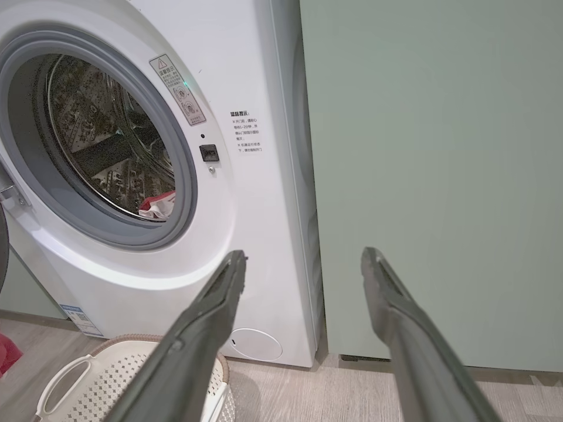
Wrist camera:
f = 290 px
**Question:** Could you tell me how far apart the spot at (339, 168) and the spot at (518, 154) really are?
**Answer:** 7.4 in

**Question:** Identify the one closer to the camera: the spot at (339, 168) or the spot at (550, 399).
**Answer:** the spot at (339, 168)

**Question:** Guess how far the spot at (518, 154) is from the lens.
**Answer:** 11.0 in

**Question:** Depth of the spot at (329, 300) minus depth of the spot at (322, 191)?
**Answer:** 4.1 in

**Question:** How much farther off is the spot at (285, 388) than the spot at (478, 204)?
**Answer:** 10.5 in

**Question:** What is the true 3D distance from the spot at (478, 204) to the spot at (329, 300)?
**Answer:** 10.2 in

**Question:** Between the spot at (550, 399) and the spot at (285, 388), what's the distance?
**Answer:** 20.2 in

